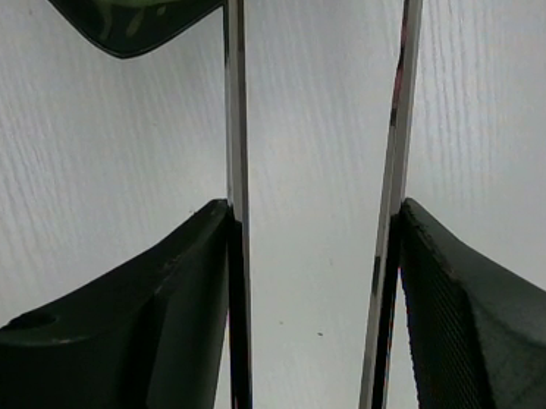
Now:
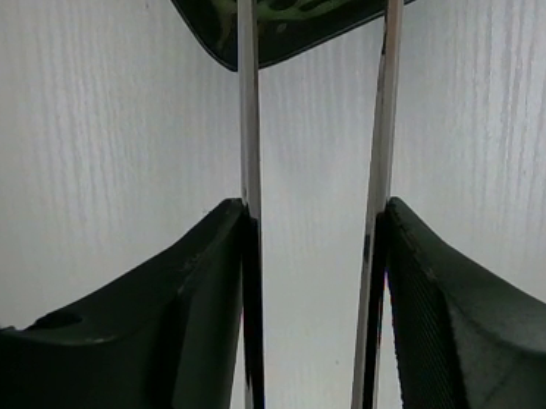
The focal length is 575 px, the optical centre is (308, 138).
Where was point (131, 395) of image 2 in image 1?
on the gripper
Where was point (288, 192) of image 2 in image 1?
[203, 169]
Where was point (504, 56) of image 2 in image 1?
[378, 7]
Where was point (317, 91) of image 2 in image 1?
[211, 68]
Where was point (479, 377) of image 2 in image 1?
on the gripper
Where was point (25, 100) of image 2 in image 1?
out of view
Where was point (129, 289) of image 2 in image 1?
on the gripper
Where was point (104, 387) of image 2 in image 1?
on the gripper
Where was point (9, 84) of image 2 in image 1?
out of view
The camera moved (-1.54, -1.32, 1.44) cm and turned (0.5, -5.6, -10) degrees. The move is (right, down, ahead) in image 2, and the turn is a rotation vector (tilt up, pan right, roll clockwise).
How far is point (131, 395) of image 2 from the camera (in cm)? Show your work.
Match in image 1: it moves with the camera, so can't triangulate
Depth: about 5.6 cm
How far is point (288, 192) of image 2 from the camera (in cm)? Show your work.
Match in image 1: (203, 169)
Lens distortion: small
With the camera's turn undone = (203, 169) rotated by (-0.5, 5.6, 10) degrees = (256, 160)
Shift in x = 256 - 288 = -32 px
Pixels from centre = 256 - 308 = -52 px
Depth = (focal length * move right - pixels from centre * move ahead) / shift = (575 * (-1.54) - (-52) * 1.44) / (-32) = (-885.5 - (-74.88)) / (-32) = -810.62 / (-32) = 25.3 cm
